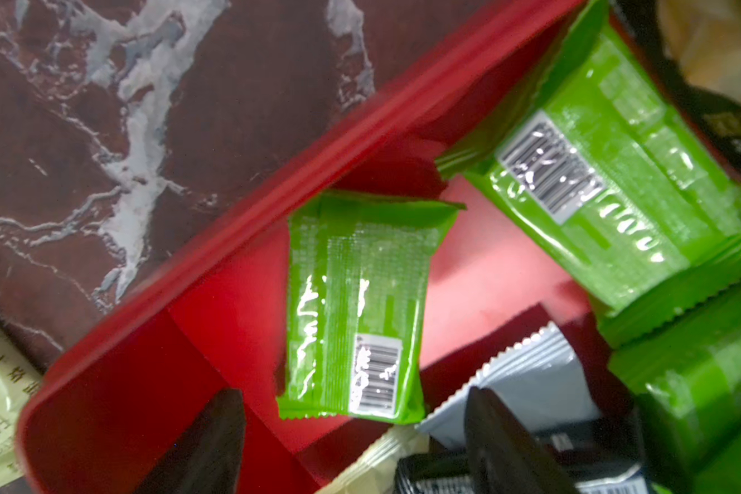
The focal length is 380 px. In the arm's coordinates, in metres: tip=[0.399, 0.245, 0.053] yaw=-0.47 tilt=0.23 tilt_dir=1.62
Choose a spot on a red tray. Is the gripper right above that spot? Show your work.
Red tray: at (192, 338)
Spot straight below the gripper: (362, 349)
Error right in the image ≈ -0.065 m
Error up in the image ≈ -0.012 m, after correcting for the viewing angle (in raw pixels, the point is above the landing spot)
Image right, in the arm's axes = (cos(yaw), sin(yaw)) = (cos(-0.47), sin(-0.47)) = (0.892, -0.453)
Image up, in the arm's axes = (-sin(yaw), cos(yaw)) = (0.453, 0.892)
Move = error right × image right + error up × image up = -0.065 × (0.892, -0.453) + (-0.012) × (0.453, 0.892) = (-0.063, 0.019) m
Goal = tip + move = (0.399, 0.245) + (-0.063, 0.019) = (0.336, 0.264) m
Distance to move = √((-0.063)² + 0.019²) = 0.066 m
Lined up (within 0.02 m)? 0.066 ≥ 0.02, so no
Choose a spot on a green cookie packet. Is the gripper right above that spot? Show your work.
Green cookie packet: at (705, 368)
Spot straight below the gripper: (362, 349)
Error right in the image ≈ 0.092 m
Error up in the image ≈ 0.005 m, after correcting for the viewing angle (in raw pixels, the point is below the landing spot)
Image right, in the arm's axes = (cos(yaw), sin(yaw)) = (cos(-0.47), sin(-0.47)) = (0.892, -0.453)
Image up, in the arm's axes = (-sin(yaw), cos(yaw)) = (0.453, 0.892)
Move = error right × image right + error up × image up = 0.092 × (0.892, -0.453) + 0.005 × (0.453, 0.892) = (0.084, -0.037) m
Goal = tip + move = (0.399, 0.245) + (0.084, -0.037) = (0.483, 0.208) m
Distance to move = √(0.084² + (-0.037)²) = 0.092 m
Lined up (within 0.02 m)? 0.092 ≥ 0.02, so no
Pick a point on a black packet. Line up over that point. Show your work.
Black packet: at (597, 450)
Spot straight below the gripper: (362, 349)
Error right in the image ≈ 0.067 m
Error up in the image ≈ -0.020 m
Image right, in the arm's axes = (cos(yaw), sin(yaw)) = (cos(-0.47), sin(-0.47)) = (0.892, -0.453)
Image up, in the arm's axes = (-sin(yaw), cos(yaw)) = (0.453, 0.892)
Move = error right × image right + error up × image up = 0.067 × (0.892, -0.453) + (-0.020) × (0.453, 0.892) = (0.051, -0.048) m
Goal = tip + move = (0.399, 0.245) + (0.051, -0.048) = (0.450, 0.197) m
Distance to move = √(0.051² + (-0.048)²) = 0.070 m
Lined up already (within 0.02 m)? 0.070 ≥ 0.02, so no
